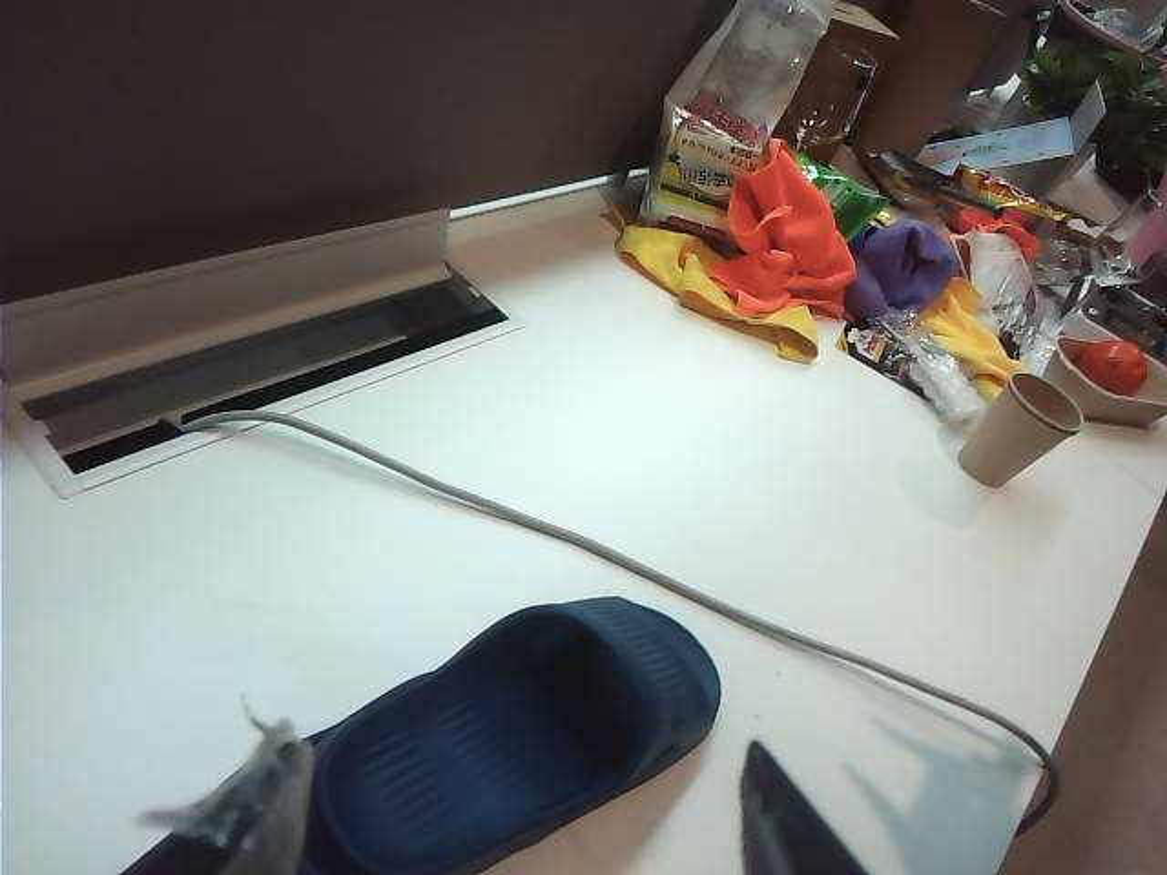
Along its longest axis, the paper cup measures 112mm.
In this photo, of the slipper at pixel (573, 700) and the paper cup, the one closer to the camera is the slipper.
